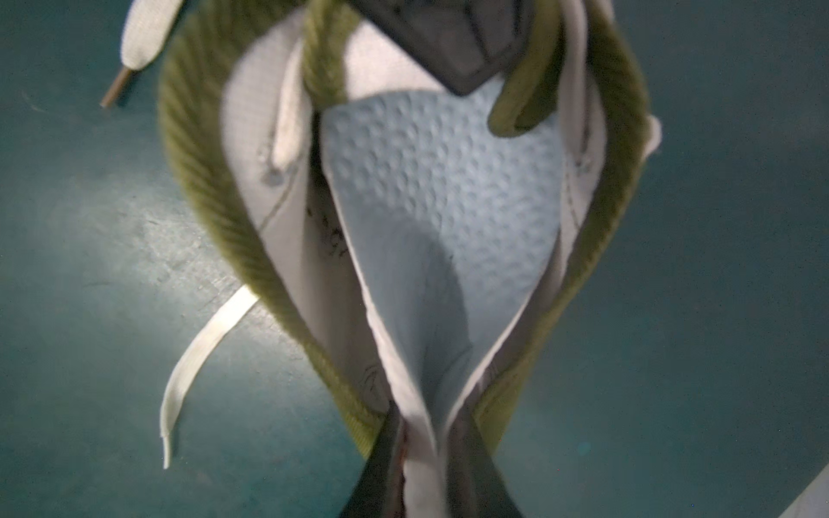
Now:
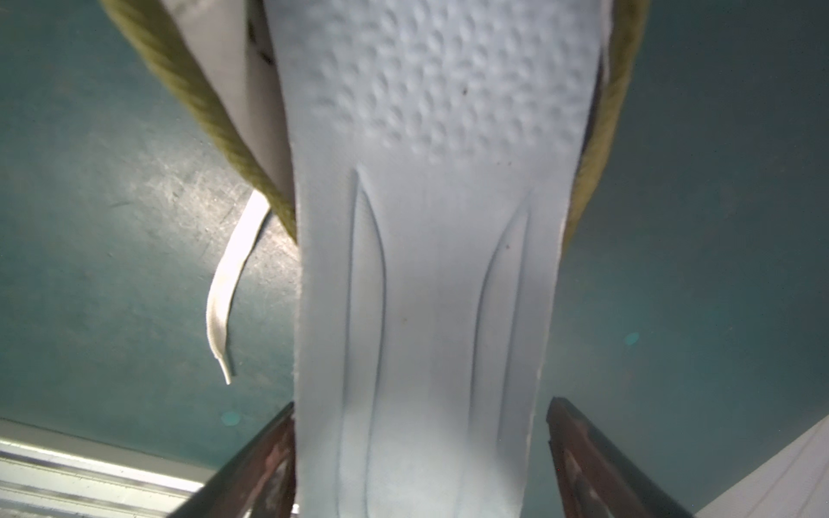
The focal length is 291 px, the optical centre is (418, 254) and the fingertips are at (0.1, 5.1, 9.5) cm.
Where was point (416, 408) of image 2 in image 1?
out of view
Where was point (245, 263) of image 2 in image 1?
[214, 351]
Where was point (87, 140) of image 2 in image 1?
[84, 224]
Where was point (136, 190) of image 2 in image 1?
[120, 272]
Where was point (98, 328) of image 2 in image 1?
[25, 410]
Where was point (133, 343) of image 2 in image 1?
[62, 428]
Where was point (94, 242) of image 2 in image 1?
[56, 317]
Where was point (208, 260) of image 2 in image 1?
[177, 344]
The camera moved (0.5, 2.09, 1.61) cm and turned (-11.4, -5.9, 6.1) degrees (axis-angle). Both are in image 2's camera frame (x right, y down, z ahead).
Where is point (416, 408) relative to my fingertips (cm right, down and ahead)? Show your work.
Match in image 1: out of view, so can't triangulate
Depth by eye ≈ 8.0 cm
Right of the camera ≈ -0.1 cm
Down from the camera ≈ 3.9 cm
Offset = (right, down, depth) − fingertips = (-0.1, 3.9, 8.0) − (0.1, 5.1, 9.5) = (-0.2, -1.2, -1.5) cm
Would the fingertips close on that exact spot? maybe
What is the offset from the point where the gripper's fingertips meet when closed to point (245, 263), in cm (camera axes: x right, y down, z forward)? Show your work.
Match in image 1: (214, 351)
Lens distortion: small, but non-square pixels can throw off triangulation
Depth by eye ≈ 15.0 cm
Right of the camera = (x − centre x) × depth ÷ focal length = (245 − 418) × 15.0 ÷ 291 = -8.9 cm
Down from the camera = (y − centre y) × depth ÷ focal length = (263 − 254) × 15.0 ÷ 291 = 0.5 cm
Offset = (right, down, depth) − fingertips = (-8.9, 0.5, 15.0) − (0.1, 5.1, 9.5) = (-9.0, -4.6, 5.5) cm
Would the fingertips close on that exact spot? no
